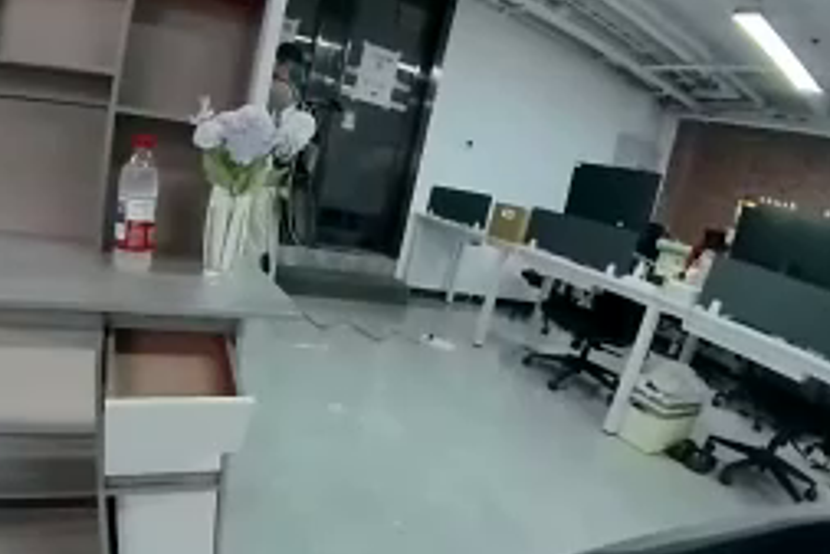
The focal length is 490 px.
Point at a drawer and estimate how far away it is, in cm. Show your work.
Position in the image: (178, 408)
Endpoints: (103, 404), (250, 404)
Size in the image = 250 - 103 = 147 px
True size ≈ 19.5 cm
Depth = focal length * true size / size in the image = 490 * 19.5 / 147 = 65.0 cm
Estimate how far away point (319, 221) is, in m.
3.98
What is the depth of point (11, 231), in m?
0.85
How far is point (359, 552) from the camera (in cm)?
129.9
